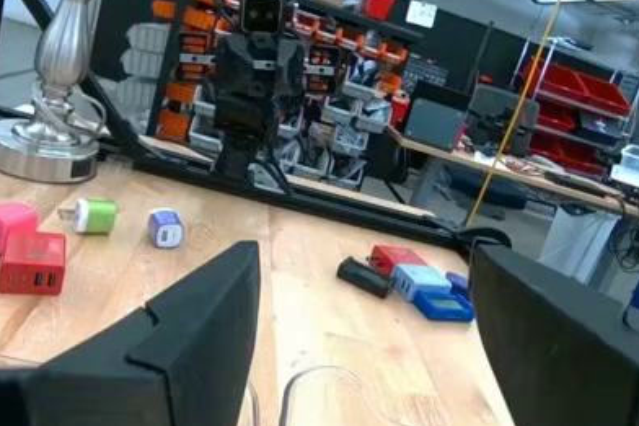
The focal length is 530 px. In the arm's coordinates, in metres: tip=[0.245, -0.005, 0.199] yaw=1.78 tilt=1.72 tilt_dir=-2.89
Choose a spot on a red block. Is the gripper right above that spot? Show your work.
Red block: pixel (36, 250)
Spot straight below the gripper: below the image
Offset right in the image ~ -0.182 m
Offset up in the image ~ 0.273 m
Image right, in the arm's axes = (cos(yaw), sin(yaw)) = (cos(1.78), sin(1.78)) = (-0.208, 0.978)
Image up, in the arm's axes = (-sin(yaw), cos(yaw)) = (-0.978, -0.208)
Move = offset right * image right + offset up * image up = -0.182 * (-0.208, 0.978) + 0.273 * (-0.978, -0.208) = (-0.229, -0.235) m
New position = tip + move = (0.245, -0.005) + (-0.229, -0.235) = (0.016, -0.240) m
Length of the move = sqrt((-0.229)**2 + (-0.235)**2) = 0.328 m
Lined up (within 0.02 m)? 0.328 >= 0.02, so no
